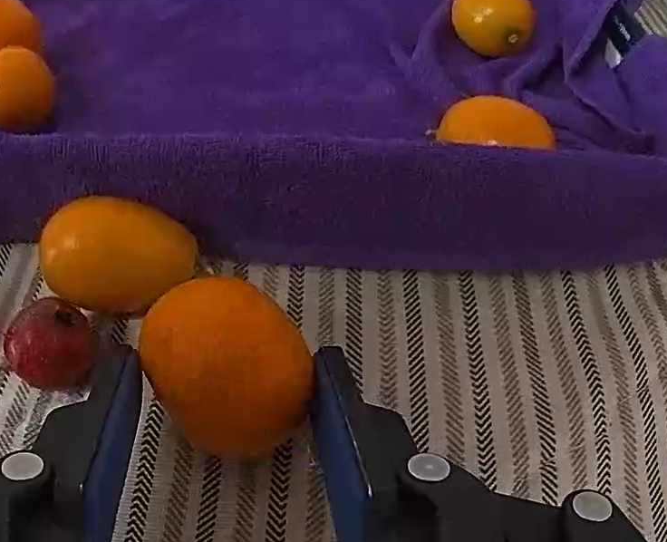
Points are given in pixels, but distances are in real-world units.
The distance of the spot at <256, 33> from the spot at <213, 465> is about 177 mm.
Relative to the spot at <213, 465>, the spot at <256, 33> is further back by 99 mm.
Given the spot at <421, 232> and the spot at <247, 520>, the farther one from the lens is the spot at <421, 232>.
The distance between the lens and the spot at <304, 72> is 203 mm.
